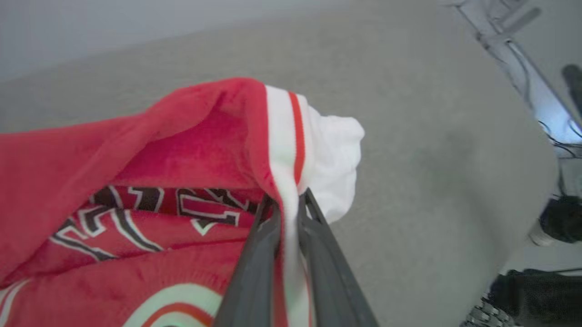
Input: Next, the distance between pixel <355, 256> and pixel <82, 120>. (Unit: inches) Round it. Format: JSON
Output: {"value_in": 13}
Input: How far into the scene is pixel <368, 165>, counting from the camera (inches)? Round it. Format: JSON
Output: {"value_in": 11}
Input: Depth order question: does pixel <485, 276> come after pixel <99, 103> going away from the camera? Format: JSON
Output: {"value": true}
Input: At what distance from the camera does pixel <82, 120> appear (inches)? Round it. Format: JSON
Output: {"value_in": 9}
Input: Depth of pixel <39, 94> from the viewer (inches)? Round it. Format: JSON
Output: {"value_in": 9}
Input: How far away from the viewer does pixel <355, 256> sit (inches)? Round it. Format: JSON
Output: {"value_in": 9}
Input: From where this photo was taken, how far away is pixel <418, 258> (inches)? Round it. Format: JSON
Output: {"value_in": 10}
